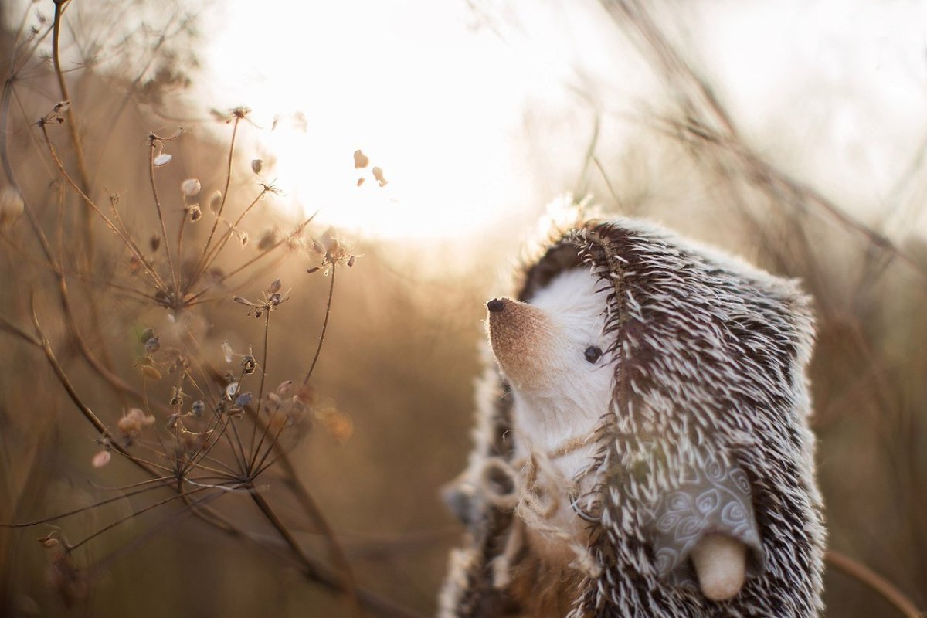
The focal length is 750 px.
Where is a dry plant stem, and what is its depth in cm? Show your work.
Pixel: (102, 215)
Opposite edges: (39, 124), (165, 289)
Size in the image = sqrt((165 - 39)^2 + (289 - 124)^2) = 208 px
True size ≈ 5.7 cm
Depth = focal length * true size / size in the image = 750 * 5.7 / 208 = 20.6 cm
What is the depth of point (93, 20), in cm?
24.7
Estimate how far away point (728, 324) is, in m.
0.222
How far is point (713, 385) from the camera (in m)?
0.212
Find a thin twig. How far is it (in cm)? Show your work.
Pixel: (323, 326)
Opposite edges: (307, 382), (337, 264)
Size in the image = sqrt((337 - 307)^2 + (382 - 264)^2) = 122 px
True size ≈ 3.4 cm
Depth = focal length * true size / size in the image = 750 * 3.4 / 122 = 20.9 cm
